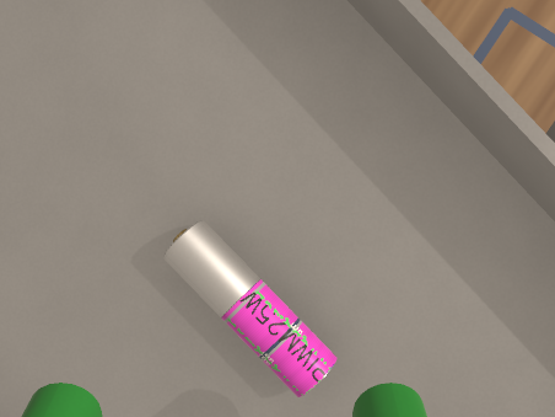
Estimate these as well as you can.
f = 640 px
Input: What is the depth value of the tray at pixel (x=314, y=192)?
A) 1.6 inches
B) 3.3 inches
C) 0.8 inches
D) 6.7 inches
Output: D
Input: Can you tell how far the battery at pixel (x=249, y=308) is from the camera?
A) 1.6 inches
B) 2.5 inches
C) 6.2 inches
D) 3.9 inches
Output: C
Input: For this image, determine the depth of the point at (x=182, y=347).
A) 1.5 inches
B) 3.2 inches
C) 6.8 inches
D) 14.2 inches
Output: C
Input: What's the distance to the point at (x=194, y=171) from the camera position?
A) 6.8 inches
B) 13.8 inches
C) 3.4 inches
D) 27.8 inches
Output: A
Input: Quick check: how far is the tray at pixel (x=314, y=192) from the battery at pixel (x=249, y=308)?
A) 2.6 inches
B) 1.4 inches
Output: B
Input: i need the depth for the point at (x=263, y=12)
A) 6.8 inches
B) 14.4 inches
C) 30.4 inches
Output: A
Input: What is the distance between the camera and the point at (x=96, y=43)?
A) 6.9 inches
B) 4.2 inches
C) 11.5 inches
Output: A
